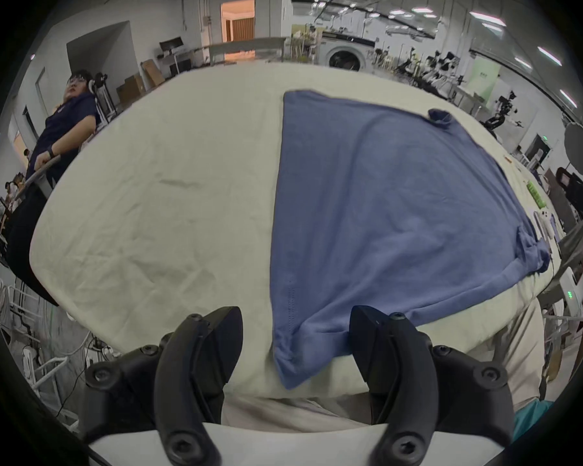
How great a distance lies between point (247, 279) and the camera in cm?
15.6

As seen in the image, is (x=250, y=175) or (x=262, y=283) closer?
(x=262, y=283)

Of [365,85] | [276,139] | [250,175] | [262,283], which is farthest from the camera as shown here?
[365,85]

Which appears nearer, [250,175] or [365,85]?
[250,175]

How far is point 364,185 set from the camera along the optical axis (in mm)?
223

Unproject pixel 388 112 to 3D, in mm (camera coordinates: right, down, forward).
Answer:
(242, -298, 349)

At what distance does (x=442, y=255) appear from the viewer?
0.608 feet

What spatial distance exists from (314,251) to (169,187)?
19.3cm

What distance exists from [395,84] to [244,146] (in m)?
0.94

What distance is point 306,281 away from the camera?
163mm

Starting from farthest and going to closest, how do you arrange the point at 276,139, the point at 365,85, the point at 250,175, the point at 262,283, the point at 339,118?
the point at 365,85
the point at 339,118
the point at 276,139
the point at 250,175
the point at 262,283

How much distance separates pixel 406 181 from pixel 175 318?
33.6cm

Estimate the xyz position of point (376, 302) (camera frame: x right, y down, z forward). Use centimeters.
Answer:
(8.4, 7.0, 16.2)

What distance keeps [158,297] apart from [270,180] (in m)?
0.18

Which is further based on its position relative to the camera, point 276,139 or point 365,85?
point 365,85

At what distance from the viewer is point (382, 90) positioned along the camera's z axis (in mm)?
489

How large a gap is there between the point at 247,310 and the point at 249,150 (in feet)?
0.67

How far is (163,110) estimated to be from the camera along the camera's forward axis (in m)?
0.34

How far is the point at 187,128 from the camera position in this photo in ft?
0.88

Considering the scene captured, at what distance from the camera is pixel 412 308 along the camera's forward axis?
6.13 inches

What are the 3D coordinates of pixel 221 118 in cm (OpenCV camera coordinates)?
(-13.3, -21.4, 28.6)

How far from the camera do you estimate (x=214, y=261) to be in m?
0.16

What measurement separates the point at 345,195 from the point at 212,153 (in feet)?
0.63
